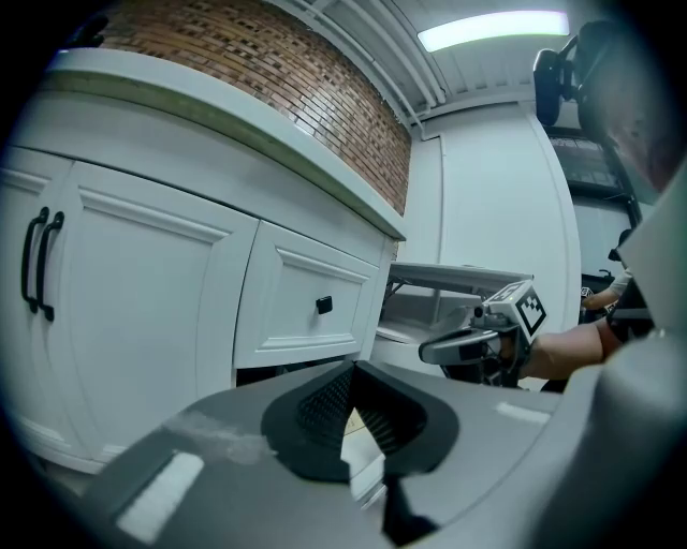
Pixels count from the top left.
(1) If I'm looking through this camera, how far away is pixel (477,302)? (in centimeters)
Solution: 84.2
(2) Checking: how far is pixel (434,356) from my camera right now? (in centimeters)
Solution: 18.1
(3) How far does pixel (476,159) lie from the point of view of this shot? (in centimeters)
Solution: 96.2
